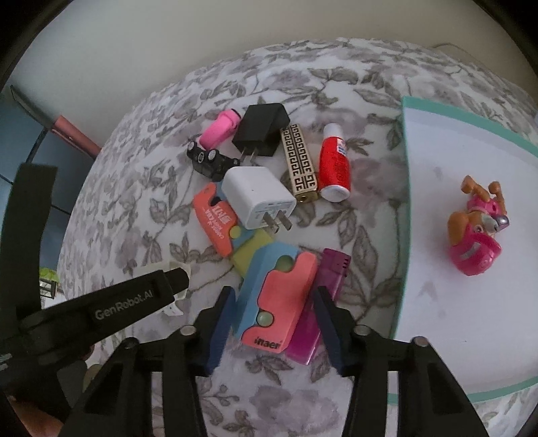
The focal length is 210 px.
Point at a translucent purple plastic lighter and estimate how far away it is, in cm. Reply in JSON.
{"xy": [331, 269], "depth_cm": 13.0}
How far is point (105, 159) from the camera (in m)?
0.44
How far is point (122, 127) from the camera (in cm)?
48.6
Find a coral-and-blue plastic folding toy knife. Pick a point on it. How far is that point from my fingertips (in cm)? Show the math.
Where the fingertips would meet: pixel (274, 294), depth ≈ 12.9 cm
Coral-and-blue plastic folding toy knife: pixel (279, 296), depth ≈ 12.4 cm
Forward = object depth − fingertip depth = 12.4 − 12.9 = -0.5 cm
Right of the fingertips ≈ 0.3 cm
Down from the fingertips ≈ 0.0 cm
Total distance = √(forward² + right² + down²) = √((-0.5)² + 0.3² + 0.0²) = 0.6 cm
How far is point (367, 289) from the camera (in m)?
0.13
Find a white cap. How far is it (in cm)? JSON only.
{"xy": [332, 131], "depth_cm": 15.6}
